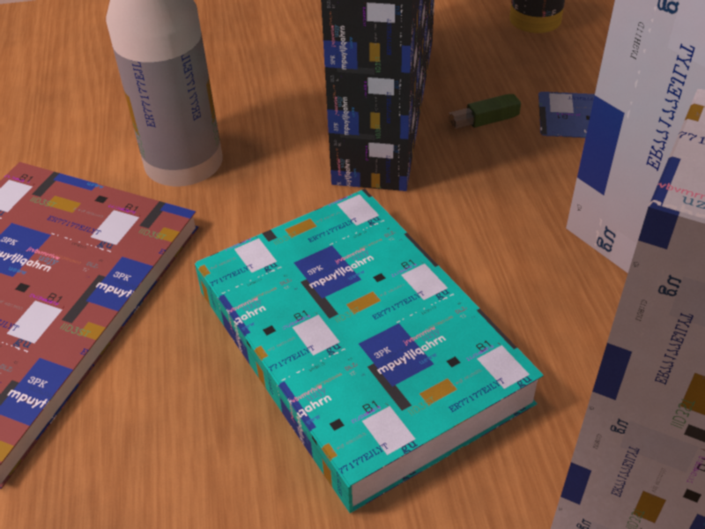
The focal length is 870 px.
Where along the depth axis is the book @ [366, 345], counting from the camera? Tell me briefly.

It's roughly 473 millimetres from the lens.

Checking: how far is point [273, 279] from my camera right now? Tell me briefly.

The depth is 508 millimetres.

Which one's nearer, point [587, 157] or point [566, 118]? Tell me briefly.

Should be point [587, 157].

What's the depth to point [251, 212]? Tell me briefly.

Around 588 millimetres.

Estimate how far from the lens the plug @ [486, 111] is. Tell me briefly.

The plug @ [486, 111] sits about 637 millimetres away.

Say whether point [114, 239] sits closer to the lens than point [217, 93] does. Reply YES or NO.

YES

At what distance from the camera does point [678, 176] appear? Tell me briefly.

226 millimetres or so.

